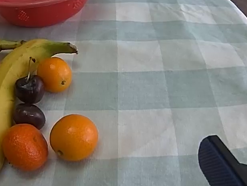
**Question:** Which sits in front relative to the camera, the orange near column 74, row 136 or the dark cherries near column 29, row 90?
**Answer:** The orange is closer to the camera.

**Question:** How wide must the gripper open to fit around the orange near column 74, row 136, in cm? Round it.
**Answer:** My estimate is 4 cm.

